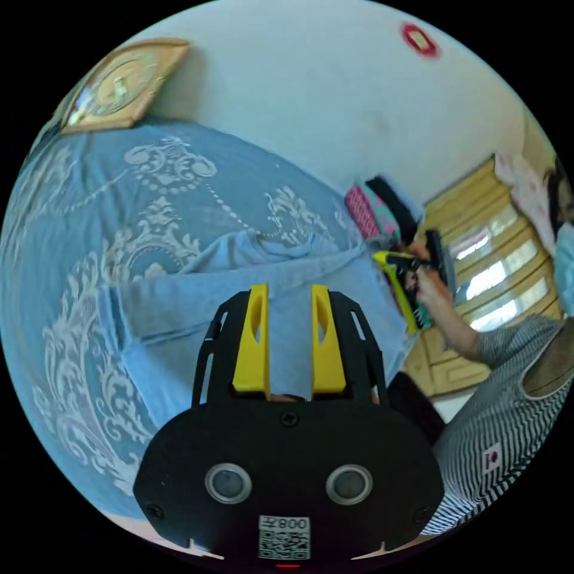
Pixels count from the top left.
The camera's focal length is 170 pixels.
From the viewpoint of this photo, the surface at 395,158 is 99.7 cm away.
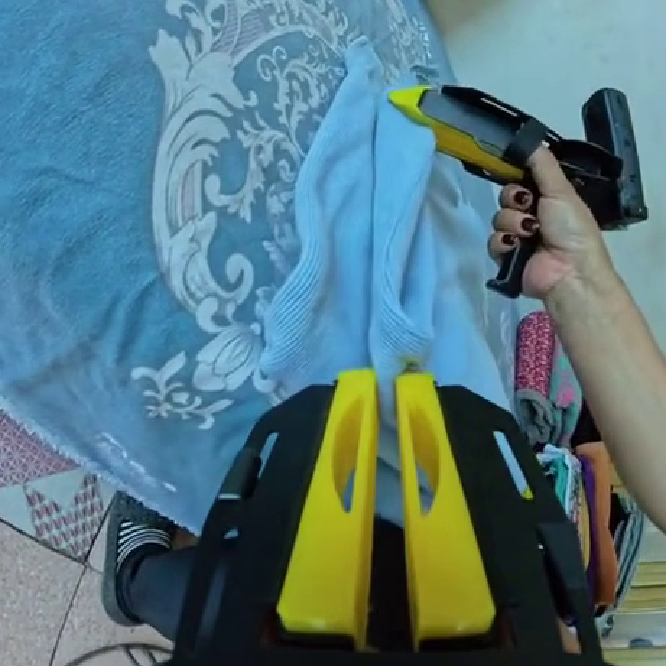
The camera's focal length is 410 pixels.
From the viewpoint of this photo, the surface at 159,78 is 22.7 cm away.
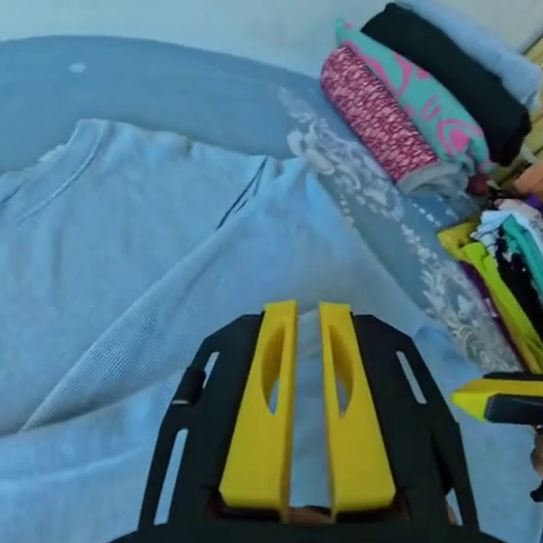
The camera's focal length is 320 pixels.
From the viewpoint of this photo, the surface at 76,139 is 38.5 cm away.
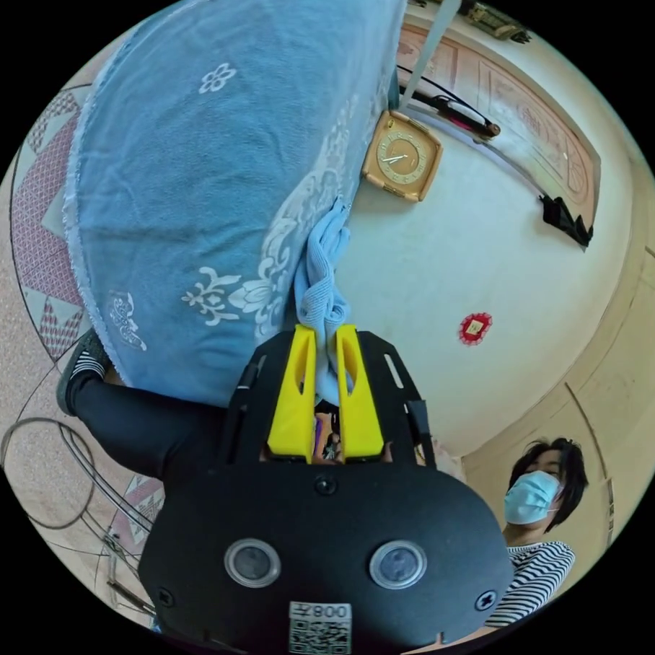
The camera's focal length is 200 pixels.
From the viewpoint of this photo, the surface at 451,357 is 193.1 cm away.
